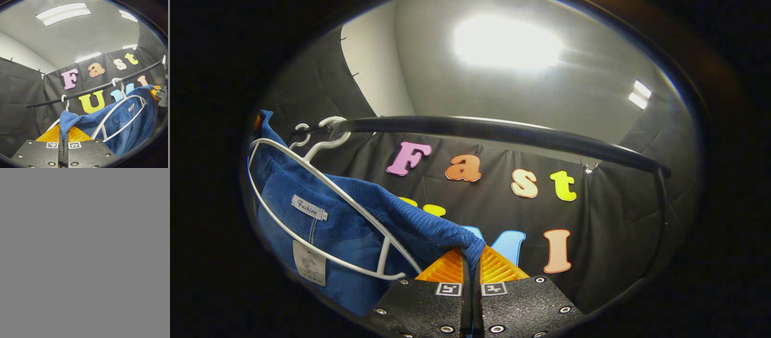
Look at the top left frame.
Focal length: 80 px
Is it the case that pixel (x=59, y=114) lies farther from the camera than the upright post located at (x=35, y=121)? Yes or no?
yes

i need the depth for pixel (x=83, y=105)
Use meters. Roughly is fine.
0.88 m

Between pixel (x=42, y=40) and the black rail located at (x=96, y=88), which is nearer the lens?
the black rail located at (x=96, y=88)

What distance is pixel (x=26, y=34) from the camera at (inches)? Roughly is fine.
43 in

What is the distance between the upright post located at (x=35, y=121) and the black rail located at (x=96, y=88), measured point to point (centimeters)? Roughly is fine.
37 cm

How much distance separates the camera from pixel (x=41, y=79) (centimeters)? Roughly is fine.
116 cm

